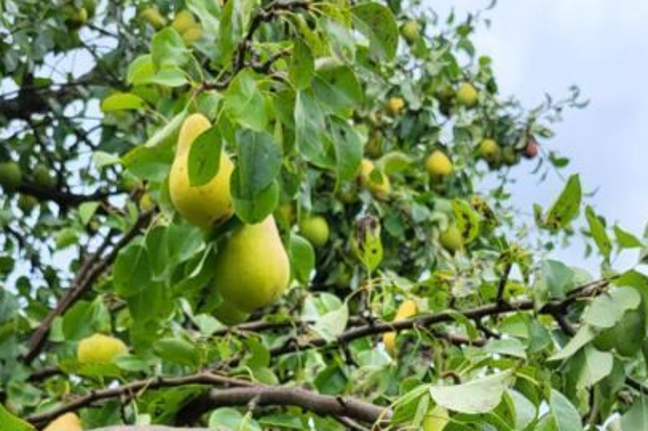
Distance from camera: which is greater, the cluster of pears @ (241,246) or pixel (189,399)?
pixel (189,399)

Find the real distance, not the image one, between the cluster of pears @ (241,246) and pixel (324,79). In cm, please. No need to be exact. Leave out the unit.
13

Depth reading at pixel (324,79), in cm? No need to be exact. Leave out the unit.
116

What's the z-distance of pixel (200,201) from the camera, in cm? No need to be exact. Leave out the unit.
116

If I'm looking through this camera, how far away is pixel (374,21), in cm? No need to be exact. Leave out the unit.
119

